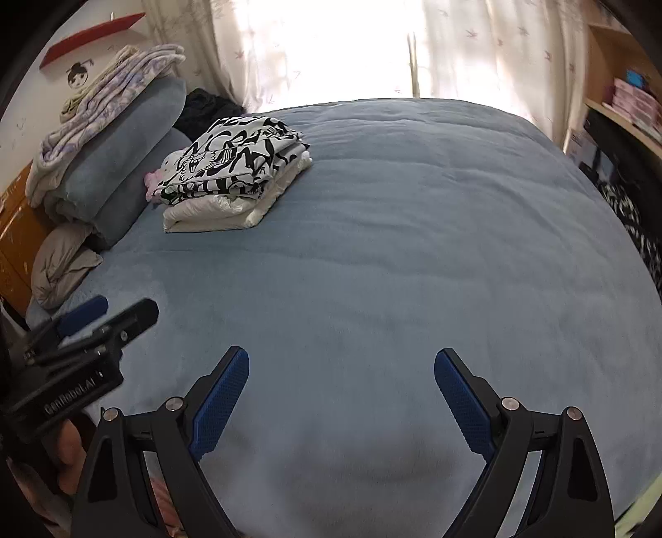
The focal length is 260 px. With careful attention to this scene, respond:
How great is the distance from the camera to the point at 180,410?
0.062m

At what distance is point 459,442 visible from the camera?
169mm
